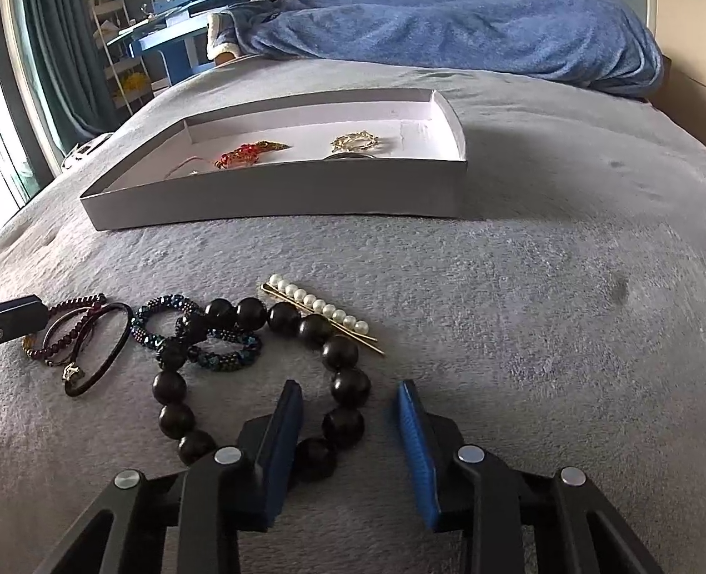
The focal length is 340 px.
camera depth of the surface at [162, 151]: 30.9 centimeters
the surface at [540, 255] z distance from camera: 16.5 centimeters
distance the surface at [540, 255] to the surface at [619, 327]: 5.8 centimeters
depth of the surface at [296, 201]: 19.7 centimeters
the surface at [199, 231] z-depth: 20.8 centimeters
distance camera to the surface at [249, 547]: 7.8 centimeters
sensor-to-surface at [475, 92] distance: 44.4 centimeters
